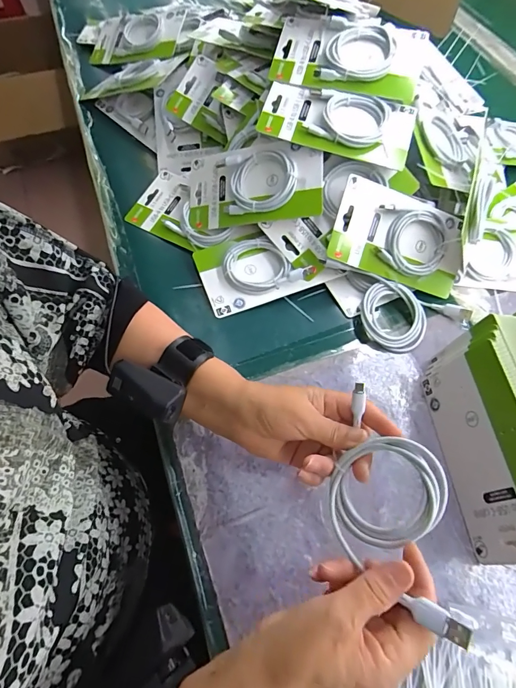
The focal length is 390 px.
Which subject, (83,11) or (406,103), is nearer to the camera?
(406,103)

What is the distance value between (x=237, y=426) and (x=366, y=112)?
40.6 cm

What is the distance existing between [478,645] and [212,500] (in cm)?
25.0

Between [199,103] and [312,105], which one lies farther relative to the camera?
[199,103]

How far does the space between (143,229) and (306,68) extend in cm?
29.2

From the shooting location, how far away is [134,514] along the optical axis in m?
0.43

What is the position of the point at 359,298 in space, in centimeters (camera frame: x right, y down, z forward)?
(12.8, -5.7, 48.6)

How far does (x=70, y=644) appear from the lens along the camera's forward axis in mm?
292

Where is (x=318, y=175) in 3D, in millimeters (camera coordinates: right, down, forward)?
(72, -199, 456)

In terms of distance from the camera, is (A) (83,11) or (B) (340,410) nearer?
(B) (340,410)

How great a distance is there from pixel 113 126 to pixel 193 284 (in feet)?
1.18

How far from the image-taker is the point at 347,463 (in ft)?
1.01

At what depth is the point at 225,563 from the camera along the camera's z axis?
1.116ft

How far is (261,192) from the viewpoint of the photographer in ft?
1.58

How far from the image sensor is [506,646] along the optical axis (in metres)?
0.32

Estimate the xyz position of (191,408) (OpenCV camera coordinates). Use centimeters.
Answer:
(-6.0, 5.9, 35.0)

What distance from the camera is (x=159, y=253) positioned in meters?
0.51

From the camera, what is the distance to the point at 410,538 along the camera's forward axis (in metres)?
0.27

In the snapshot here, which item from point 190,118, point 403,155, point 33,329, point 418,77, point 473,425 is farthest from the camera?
point 190,118

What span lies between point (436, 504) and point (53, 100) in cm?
177.0

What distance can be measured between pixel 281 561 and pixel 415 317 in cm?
31.1

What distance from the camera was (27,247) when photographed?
0.30 m

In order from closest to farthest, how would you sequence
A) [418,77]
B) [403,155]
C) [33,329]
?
[33,329] < [403,155] < [418,77]
